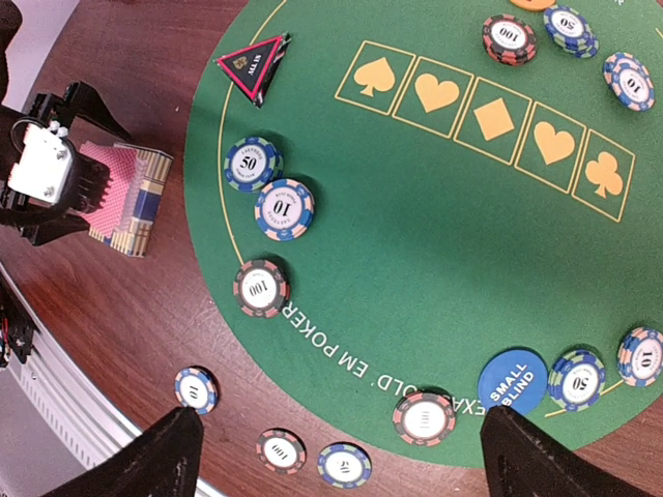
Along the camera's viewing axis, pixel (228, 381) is 0.249 m out.
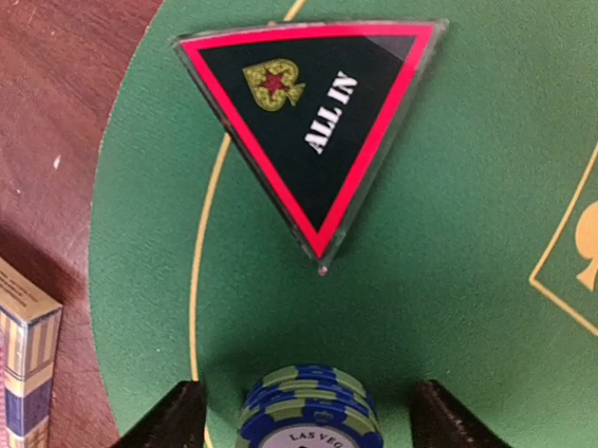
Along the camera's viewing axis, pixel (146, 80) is 0.088 m out.
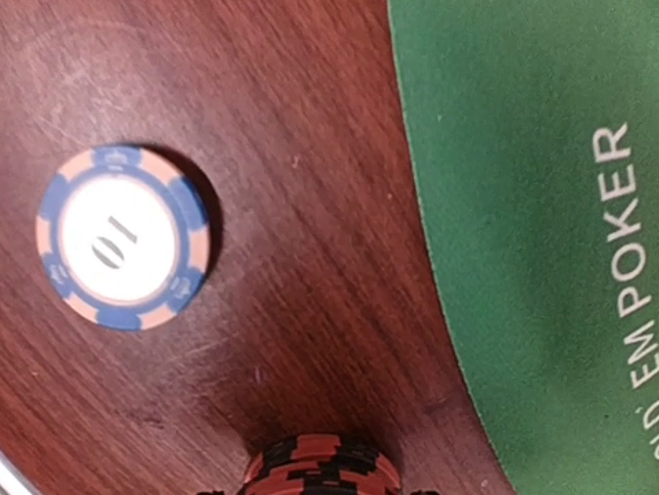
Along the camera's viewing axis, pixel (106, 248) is 0.089 m out.
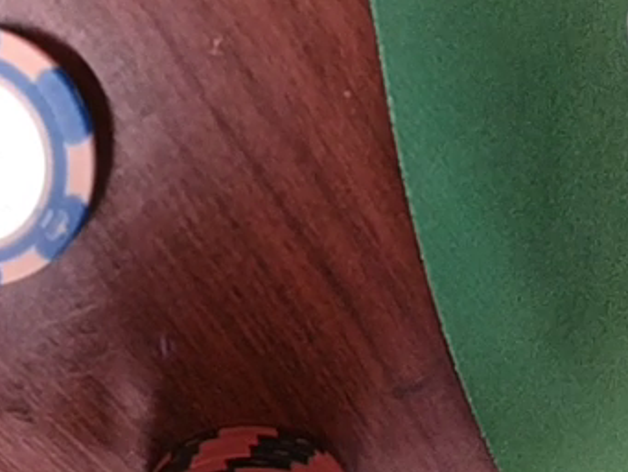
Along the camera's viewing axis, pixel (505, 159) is 0.094 m out.
